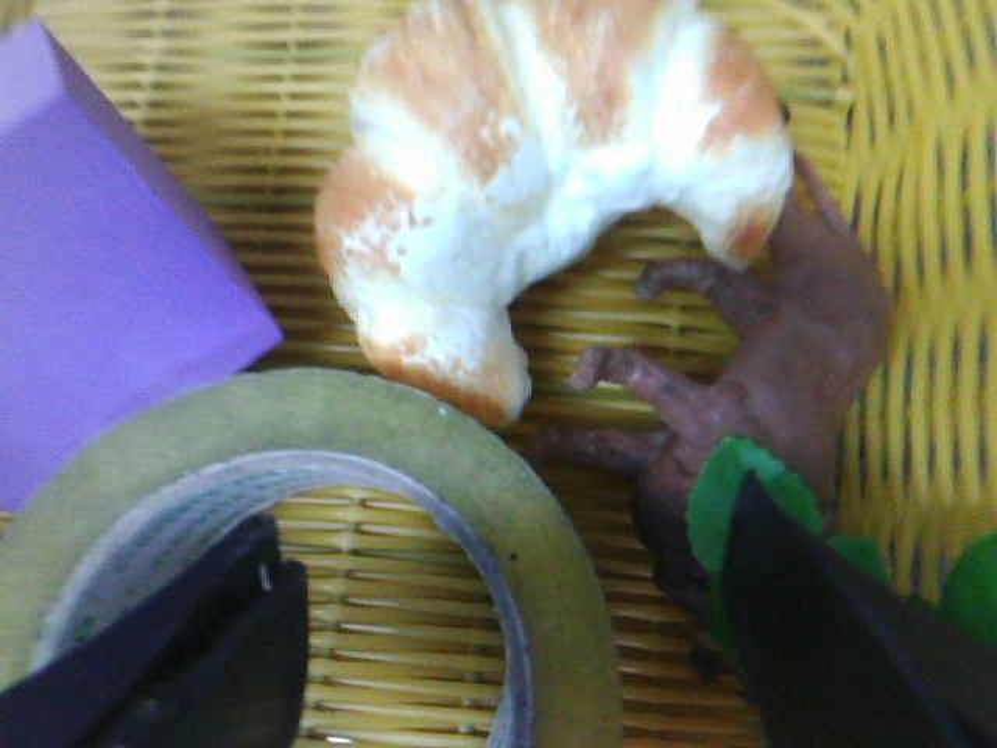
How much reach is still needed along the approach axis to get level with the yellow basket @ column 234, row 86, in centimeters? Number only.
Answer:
12.1
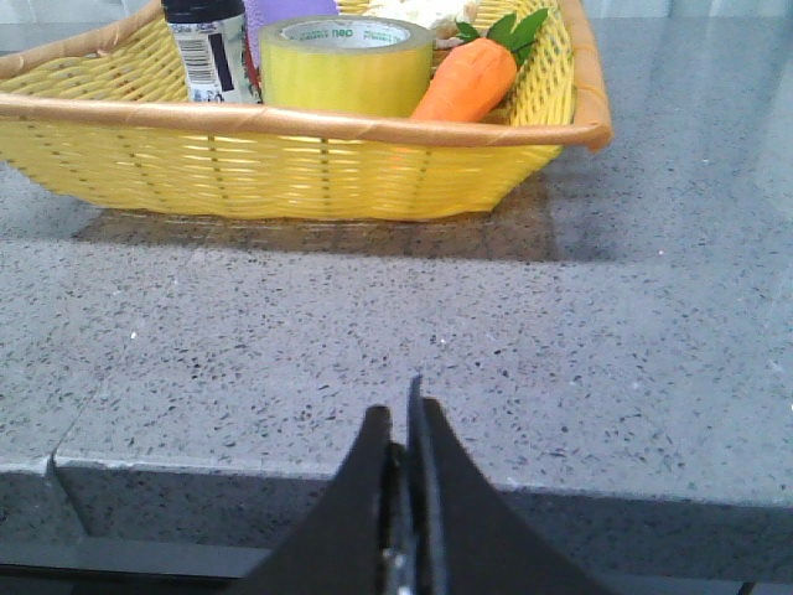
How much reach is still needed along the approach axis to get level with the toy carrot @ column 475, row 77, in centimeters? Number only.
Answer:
25.8
